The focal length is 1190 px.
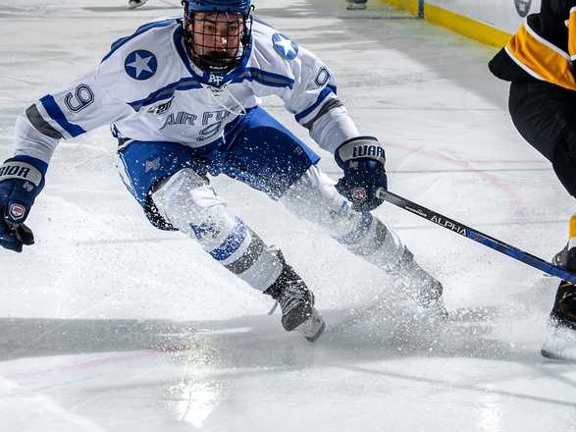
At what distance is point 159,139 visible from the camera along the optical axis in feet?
9.75

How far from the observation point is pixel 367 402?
2515 millimetres

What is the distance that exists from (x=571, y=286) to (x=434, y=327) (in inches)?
15.4

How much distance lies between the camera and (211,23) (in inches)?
107

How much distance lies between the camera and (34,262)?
3.54 meters

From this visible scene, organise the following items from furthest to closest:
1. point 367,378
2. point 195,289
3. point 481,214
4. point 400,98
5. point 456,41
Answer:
point 456,41 > point 400,98 > point 481,214 > point 195,289 > point 367,378

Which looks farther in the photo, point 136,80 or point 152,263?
point 152,263

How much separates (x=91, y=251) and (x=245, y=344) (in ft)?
3.10

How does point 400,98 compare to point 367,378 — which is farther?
point 400,98

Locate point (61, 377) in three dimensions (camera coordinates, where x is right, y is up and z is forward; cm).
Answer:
(-51, -36, 269)

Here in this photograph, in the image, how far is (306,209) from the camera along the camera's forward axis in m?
3.00

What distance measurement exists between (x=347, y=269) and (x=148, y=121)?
786 millimetres

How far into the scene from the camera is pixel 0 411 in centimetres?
250

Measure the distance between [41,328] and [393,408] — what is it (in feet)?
3.27

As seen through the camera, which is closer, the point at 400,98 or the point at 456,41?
the point at 400,98

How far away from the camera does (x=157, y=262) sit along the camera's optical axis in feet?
11.6

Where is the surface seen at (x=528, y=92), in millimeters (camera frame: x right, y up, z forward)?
(588, 301, 2893)

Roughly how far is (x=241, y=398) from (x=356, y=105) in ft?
11.4

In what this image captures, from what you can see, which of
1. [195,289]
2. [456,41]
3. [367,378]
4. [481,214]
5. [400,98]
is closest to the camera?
[367,378]

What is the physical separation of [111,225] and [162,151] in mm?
1058

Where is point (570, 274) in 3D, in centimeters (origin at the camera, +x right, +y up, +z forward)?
(63, -13, 265)

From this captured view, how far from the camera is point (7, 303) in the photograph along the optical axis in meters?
3.19

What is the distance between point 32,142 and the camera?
2.82 metres
